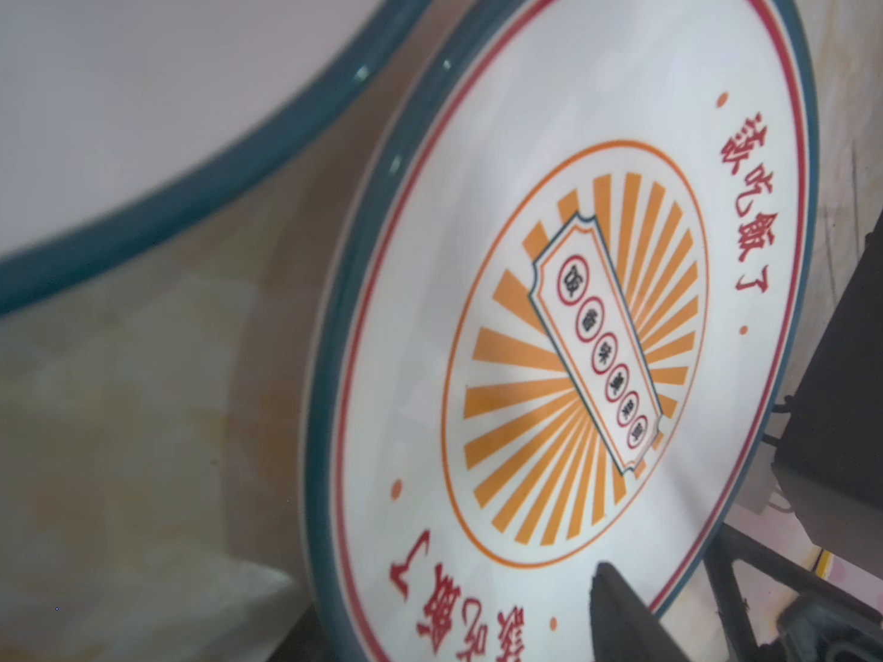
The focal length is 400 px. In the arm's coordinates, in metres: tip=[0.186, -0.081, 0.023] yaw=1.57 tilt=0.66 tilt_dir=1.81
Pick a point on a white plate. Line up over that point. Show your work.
White plate: pixel (595, 164)
Going straight down, the gripper lands at: (448, 562)
Gap right in the picture ≈ 0.045 m
Gap up in the picture ≈ 0.089 m
Picture right, in the arm's axes = (cos(yaw), sin(yaw)) = (cos(1.57), sin(1.57)) = (0.001, 1.000)
Picture up, in the arm's axes = (-sin(yaw), cos(yaw)) = (-1.000, 0.001)
Move = gap right * picture right + gap up * picture up = 0.045 * (0.001, 1.000) + 0.089 * (-1.000, 0.001) = (-0.089, 0.045) m
New position = tip + move = (0.186, -0.081) + (-0.089, 0.045) = (0.097, -0.036) m
Length of the move = sqrt((-0.089)^2 + 0.045^2) = 0.100 m
Lined up before moving (within 0.02 m)? 0.100 >= 0.02, so no
